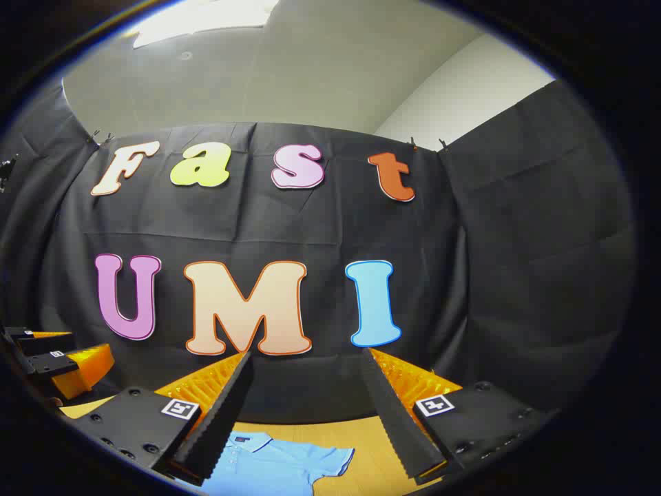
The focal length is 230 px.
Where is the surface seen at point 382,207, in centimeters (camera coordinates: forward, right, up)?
(78.6, 19.4, 17.1)

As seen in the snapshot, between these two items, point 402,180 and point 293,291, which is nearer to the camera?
point 293,291

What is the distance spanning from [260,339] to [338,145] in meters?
0.872

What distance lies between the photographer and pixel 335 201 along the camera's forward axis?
28.98 inches

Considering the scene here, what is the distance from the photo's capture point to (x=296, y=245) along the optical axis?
0.642 m

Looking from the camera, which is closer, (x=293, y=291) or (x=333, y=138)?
(x=293, y=291)

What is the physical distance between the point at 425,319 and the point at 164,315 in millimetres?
806

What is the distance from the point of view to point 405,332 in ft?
2.050

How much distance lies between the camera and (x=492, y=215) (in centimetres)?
73.5

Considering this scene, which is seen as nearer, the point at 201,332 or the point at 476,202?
the point at 201,332

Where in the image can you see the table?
(363, 448)

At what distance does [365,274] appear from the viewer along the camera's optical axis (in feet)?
2.166

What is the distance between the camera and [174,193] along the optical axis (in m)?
0.560

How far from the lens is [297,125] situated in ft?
2.810

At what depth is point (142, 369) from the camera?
0.372 metres

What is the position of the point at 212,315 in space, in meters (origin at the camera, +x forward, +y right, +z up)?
(0.492, -0.308, -0.201)

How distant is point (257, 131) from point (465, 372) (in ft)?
4.683

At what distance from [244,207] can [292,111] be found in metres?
2.059
